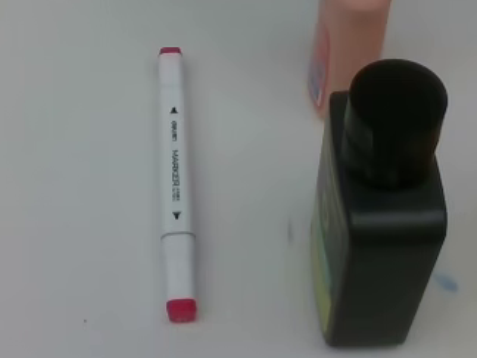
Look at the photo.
**Before grasping the marker at <172, 181>, should you move the gripper right? Yes or no?**
No

**If the hand keeps moving straight where it points, how far until the fingertips are level with the marker at <172, 181>? Roughly is fine.**
It's 270 mm.

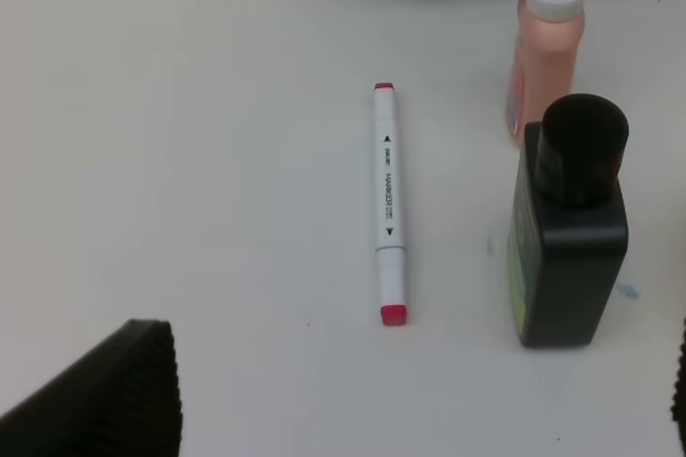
**Before grasping the pink bottle at <547, 48>, should you move the gripper right? Yes or no?**
Yes

**If the hand keeps moving straight where it points, how far until the fingertips are level with the marker at <389, 203>? Roughly is fine.**
It's 269 mm.

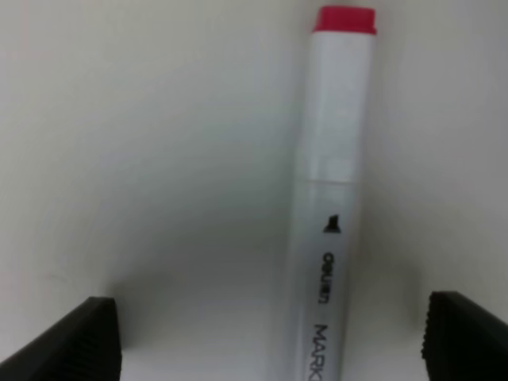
**Before grasping the white-pink marker at <334, 199>, should you move the gripper right? Yes or no?**
Yes

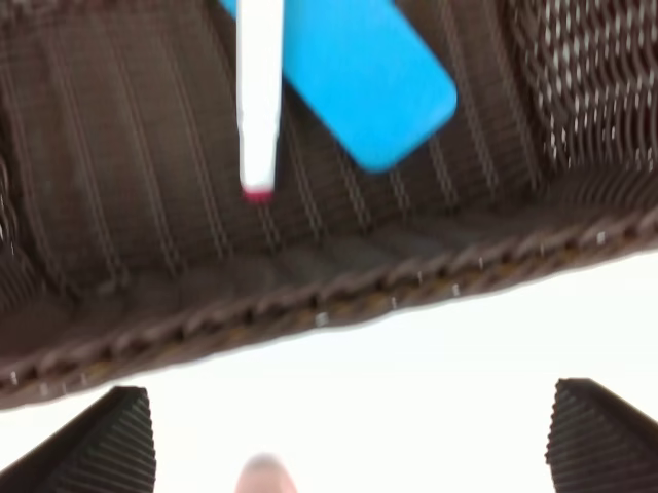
**Before grasping the white-pink marker at <258, 98>, should you move the gripper right? Yes or no?**
No

